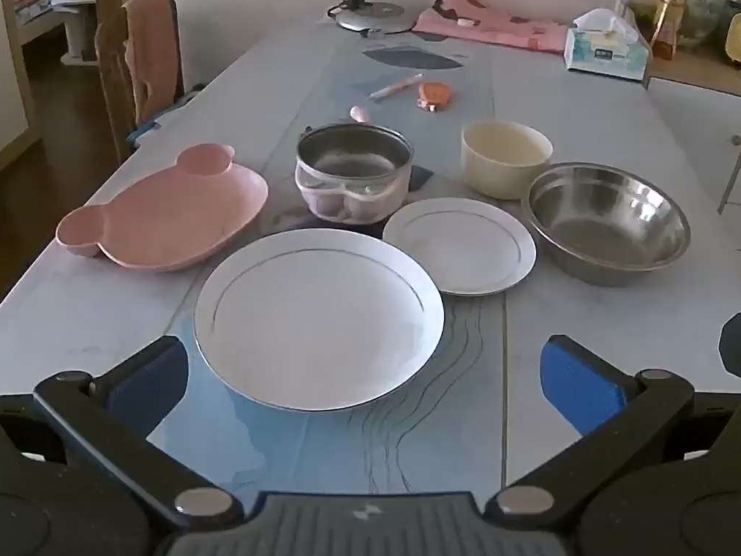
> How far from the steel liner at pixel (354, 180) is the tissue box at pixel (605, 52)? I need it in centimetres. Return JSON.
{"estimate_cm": 71.9}
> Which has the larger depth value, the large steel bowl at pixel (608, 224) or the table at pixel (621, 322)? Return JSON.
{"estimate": "large steel bowl"}
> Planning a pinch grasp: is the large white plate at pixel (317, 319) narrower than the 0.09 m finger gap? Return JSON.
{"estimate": false}
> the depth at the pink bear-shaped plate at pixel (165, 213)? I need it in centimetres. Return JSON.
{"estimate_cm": 59.1}
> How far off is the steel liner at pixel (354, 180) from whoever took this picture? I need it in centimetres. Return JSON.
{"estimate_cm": 53.7}
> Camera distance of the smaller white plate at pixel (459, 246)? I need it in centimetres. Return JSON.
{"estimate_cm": 57.4}
